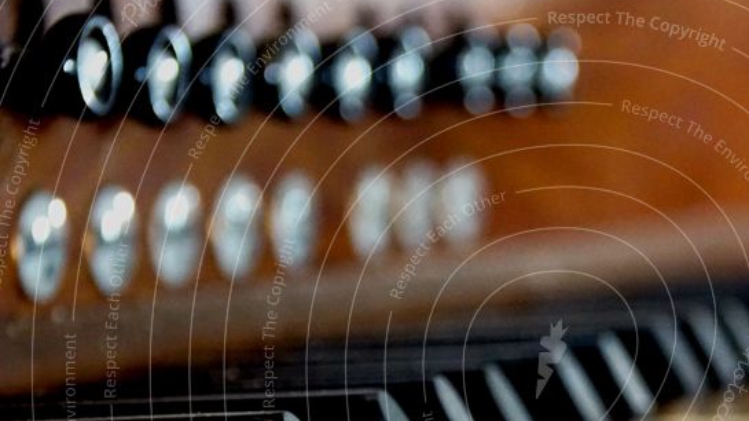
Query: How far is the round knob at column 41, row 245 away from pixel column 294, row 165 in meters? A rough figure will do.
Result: Roughly 0.10 m
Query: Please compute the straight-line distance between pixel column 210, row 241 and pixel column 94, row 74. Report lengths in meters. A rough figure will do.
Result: Roughly 0.06 m
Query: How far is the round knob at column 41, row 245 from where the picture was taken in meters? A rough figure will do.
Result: Roughly 0.44 m
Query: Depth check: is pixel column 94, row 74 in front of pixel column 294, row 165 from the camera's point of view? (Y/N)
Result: Y
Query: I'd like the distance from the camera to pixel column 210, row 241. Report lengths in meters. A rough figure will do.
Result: Roughly 0.49 m
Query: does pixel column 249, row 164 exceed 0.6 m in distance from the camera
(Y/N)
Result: N
